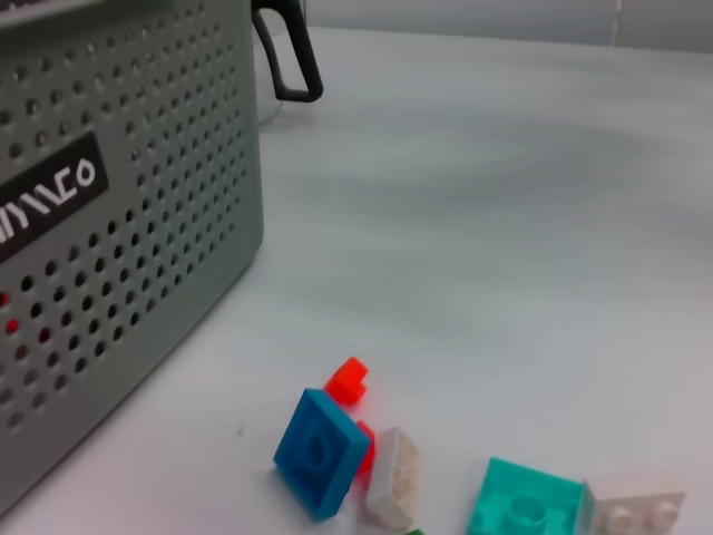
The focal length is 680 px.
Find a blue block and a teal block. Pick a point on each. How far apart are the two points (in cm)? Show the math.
Blue block: pixel (323, 446), depth: about 23.8 cm
Teal block: pixel (524, 501), depth: about 22.8 cm
Gap in the image plane: about 6.9 cm
Depth gap = 23.8 - 22.8 = 1.0 cm
Total distance = sqrt(gap in the image plane^2 + depth gap^2) = sqrt(6.9^2 + 1.0^2) = 7.0 cm
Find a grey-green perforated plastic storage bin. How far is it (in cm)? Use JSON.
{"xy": [132, 203], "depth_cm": 25.6}
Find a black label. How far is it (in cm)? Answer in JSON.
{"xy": [52, 190], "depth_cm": 21.9}
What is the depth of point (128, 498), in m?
0.25
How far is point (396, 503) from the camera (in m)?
0.22
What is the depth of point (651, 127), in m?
0.54
